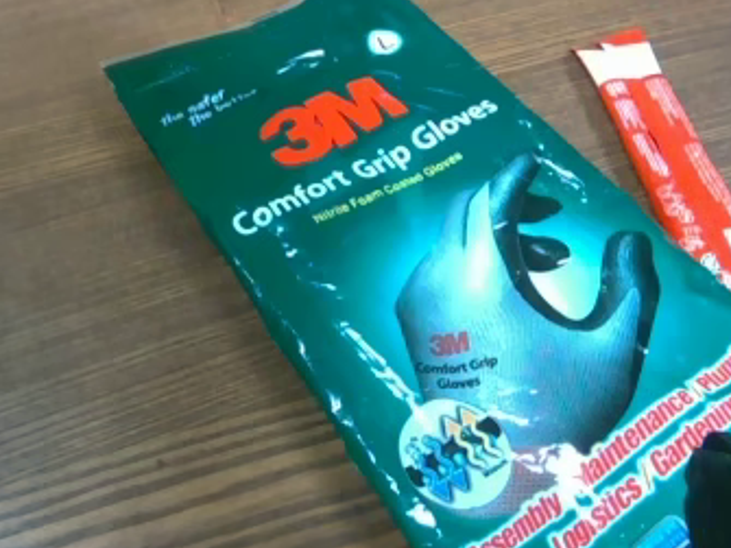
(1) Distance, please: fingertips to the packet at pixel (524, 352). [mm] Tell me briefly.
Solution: The gap between the jaw tips and the packet at pixel (524, 352) is about 136 mm.
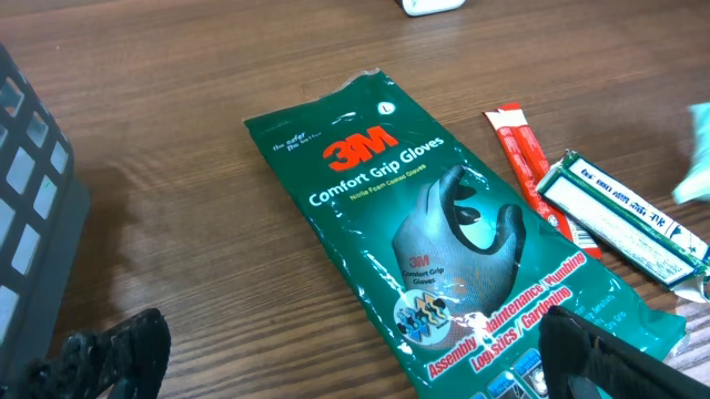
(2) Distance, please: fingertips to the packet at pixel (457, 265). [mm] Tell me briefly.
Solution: The gap between the jaw tips and the packet at pixel (457, 265) is about 136 mm.
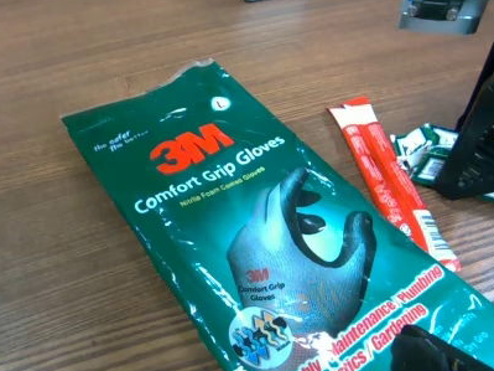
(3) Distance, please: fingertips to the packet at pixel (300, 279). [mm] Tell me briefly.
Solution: The gap between the jaw tips and the packet at pixel (300, 279) is about 136 mm.
